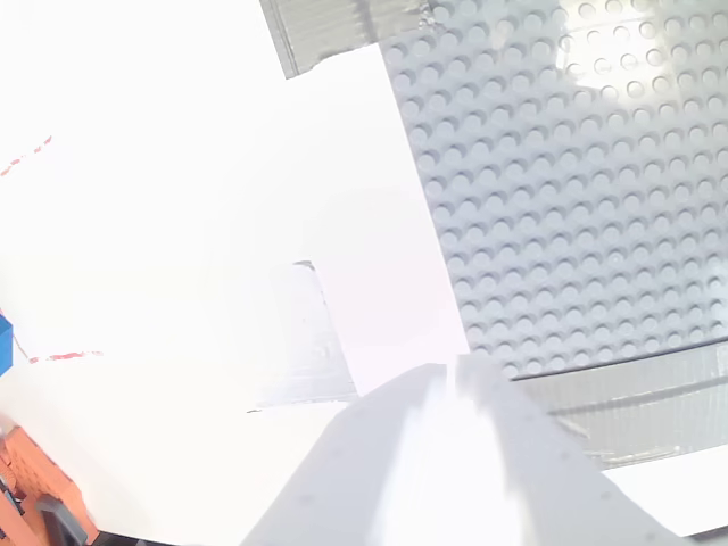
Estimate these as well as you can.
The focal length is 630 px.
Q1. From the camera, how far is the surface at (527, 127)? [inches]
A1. 6.7 inches

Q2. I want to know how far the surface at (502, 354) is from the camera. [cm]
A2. 19.9 centimeters

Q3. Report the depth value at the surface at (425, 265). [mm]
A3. 194 millimeters

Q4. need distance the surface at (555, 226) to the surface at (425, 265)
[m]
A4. 0.042 meters

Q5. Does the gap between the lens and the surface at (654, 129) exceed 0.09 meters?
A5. yes

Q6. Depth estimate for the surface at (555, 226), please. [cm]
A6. 17.9 centimeters

